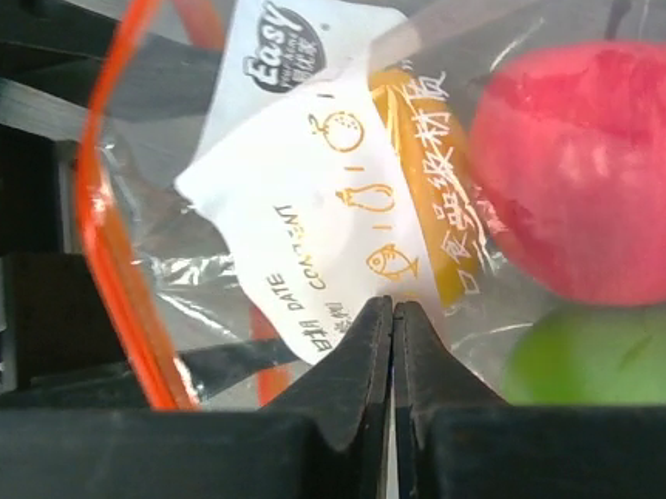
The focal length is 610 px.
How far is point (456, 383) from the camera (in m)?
0.09
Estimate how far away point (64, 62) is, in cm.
16.4
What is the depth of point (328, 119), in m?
0.14
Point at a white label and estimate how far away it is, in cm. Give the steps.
Pixel: (302, 187)
Edge pixels: (229, 247), (406, 188)
Apparent span = √((406 − 229)² + (247 − 188)²) = 187 px
Physical span ≈ 4.8 cm
Depth = focal length × physical span ÷ apparent span = 610 × 4.8 ÷ 187 = 15.7 cm
